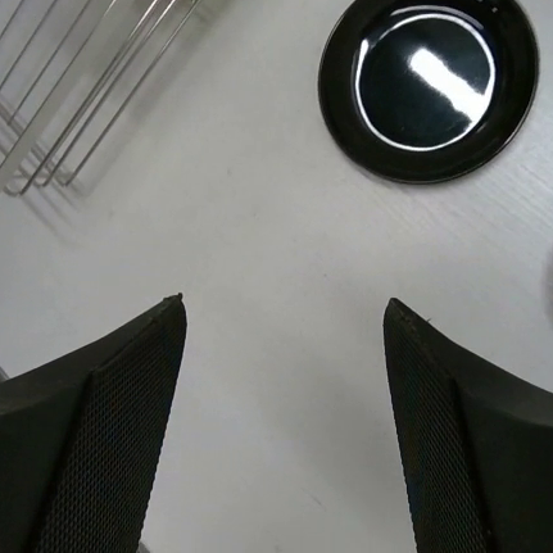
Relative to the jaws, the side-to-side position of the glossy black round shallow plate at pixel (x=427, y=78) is 9.4 cm to the right.
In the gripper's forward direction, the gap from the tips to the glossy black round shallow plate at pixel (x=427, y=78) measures 24.4 cm.
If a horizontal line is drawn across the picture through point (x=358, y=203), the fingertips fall below it.
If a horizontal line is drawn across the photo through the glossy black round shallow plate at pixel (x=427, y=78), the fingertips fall below it.
